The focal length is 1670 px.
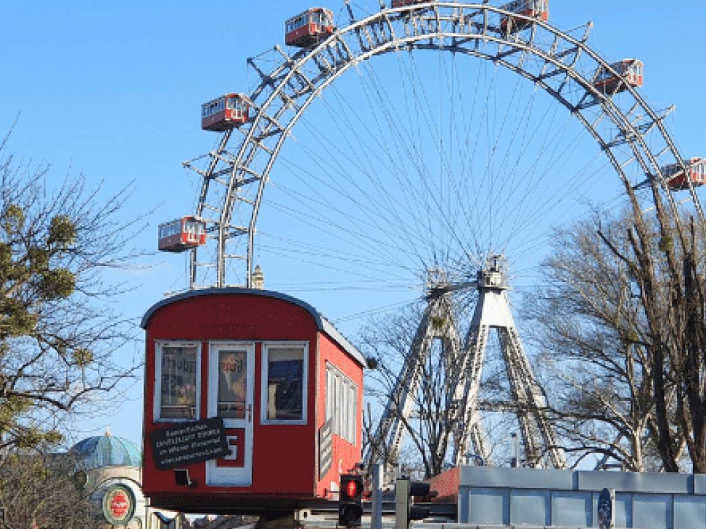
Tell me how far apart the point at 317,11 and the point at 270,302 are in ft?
75.6

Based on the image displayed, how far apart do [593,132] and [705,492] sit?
26724mm

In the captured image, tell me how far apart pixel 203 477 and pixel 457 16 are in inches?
1031

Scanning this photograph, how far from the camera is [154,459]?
22318 millimetres

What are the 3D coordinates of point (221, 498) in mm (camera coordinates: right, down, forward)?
(-1794, 3200, 22899)

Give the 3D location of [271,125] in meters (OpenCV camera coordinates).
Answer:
(-2.15, -3.69, 44.30)

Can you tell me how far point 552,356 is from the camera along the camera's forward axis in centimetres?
4786

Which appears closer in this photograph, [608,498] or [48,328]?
[608,498]

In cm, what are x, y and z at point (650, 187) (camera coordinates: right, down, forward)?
(832, -215, 4628)

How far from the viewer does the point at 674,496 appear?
21297mm

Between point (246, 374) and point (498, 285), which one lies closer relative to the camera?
point (246, 374)

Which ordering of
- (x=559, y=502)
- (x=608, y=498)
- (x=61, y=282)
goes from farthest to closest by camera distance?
1. (x=61, y=282)
2. (x=559, y=502)
3. (x=608, y=498)

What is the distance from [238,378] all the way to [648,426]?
81.3 feet

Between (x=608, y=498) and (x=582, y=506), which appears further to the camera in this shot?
(x=582, y=506)

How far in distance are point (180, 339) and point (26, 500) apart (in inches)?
1743

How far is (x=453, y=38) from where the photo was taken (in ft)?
151

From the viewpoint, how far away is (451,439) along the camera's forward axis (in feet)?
148

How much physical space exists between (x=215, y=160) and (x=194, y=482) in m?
23.1

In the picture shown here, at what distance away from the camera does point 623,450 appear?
44.9 meters

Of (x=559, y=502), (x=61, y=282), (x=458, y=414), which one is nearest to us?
(x=559, y=502)

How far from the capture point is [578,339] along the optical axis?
154 ft

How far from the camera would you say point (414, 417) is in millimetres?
44869

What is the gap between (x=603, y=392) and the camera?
4654 centimetres
